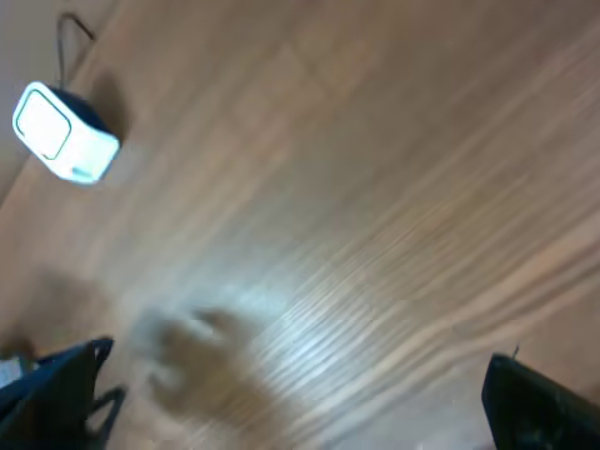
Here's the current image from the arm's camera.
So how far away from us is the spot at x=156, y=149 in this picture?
21.3 in
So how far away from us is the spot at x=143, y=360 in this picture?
21.4 in
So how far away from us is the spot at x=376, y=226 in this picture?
15.5 in
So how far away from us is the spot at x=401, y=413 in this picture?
14.9 in
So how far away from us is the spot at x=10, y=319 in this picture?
28.0 in
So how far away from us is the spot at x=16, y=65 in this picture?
22.7 in
